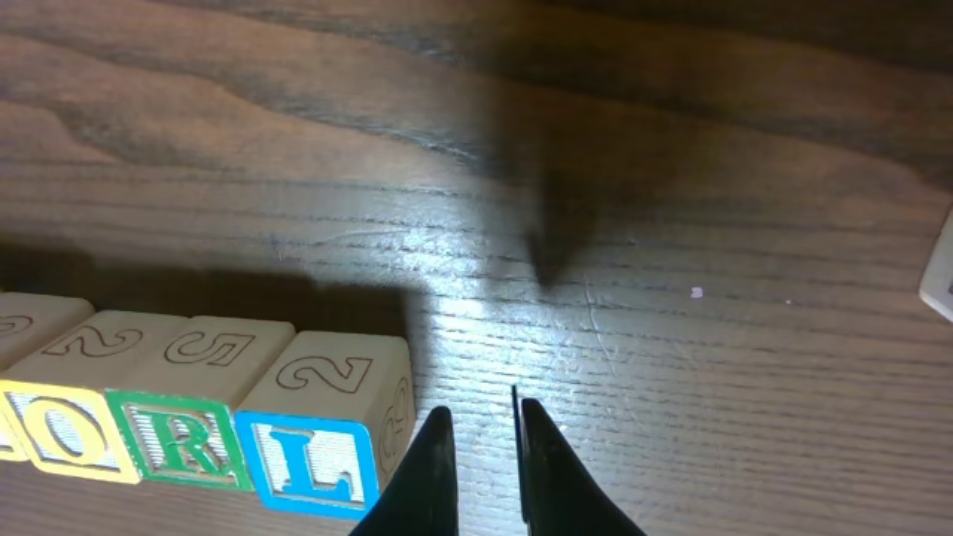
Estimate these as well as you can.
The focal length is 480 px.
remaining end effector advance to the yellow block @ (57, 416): 0.011 metres
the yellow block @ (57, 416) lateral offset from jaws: 0.093 metres to the left
